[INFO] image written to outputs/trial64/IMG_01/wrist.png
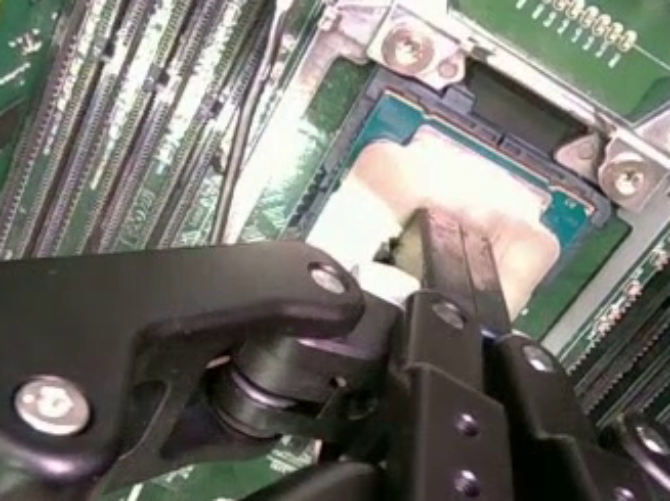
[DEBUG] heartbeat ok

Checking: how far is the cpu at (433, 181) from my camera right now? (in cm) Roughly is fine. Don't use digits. Fifteen centimetres.
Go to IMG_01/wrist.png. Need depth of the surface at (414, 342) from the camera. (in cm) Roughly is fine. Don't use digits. Eleven centimetres.
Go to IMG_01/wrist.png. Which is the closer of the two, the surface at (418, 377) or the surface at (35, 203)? The surface at (418, 377).
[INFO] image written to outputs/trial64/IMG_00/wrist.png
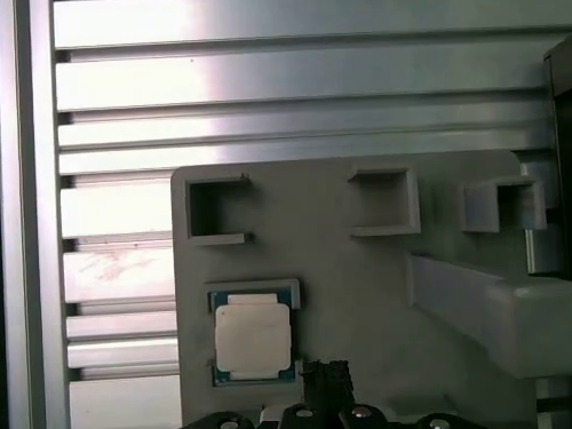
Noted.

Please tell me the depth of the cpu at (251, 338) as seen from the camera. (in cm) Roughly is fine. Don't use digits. Twenty-six centimetres.
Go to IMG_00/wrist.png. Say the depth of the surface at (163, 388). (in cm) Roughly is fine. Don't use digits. Twenty-eight centimetres.
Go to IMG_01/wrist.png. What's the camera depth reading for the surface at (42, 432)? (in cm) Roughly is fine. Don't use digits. Seven centimetres.
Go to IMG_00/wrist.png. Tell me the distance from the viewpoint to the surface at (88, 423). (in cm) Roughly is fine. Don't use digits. Twenty-eight centimetres.
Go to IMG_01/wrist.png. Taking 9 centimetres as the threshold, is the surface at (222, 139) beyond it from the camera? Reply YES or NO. YES.
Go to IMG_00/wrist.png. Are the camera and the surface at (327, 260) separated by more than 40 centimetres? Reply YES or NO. NO.
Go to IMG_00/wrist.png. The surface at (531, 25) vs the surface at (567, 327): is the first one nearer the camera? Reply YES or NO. NO.
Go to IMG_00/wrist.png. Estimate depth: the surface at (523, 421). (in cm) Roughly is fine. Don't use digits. Twenty-eight centimetres.
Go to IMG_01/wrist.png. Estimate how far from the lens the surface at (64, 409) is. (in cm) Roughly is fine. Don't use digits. Seven centimetres.
